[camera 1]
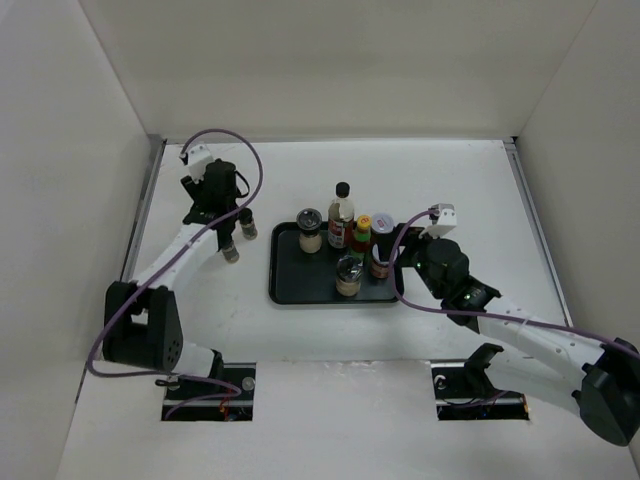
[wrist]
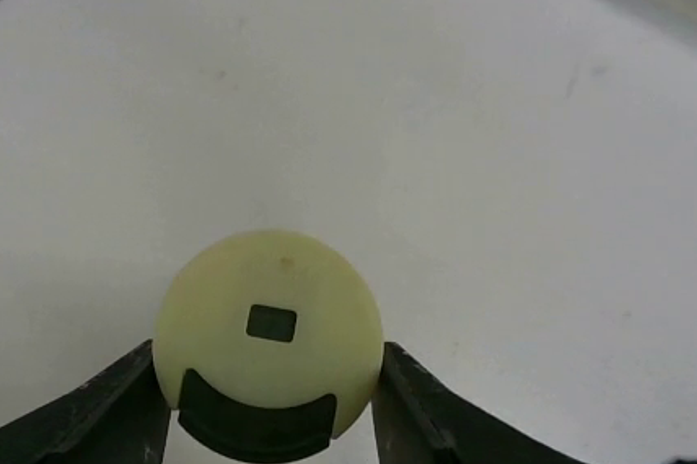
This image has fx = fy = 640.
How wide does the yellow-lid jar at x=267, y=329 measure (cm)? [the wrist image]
4.6
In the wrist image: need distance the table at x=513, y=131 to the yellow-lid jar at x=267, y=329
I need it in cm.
27.7
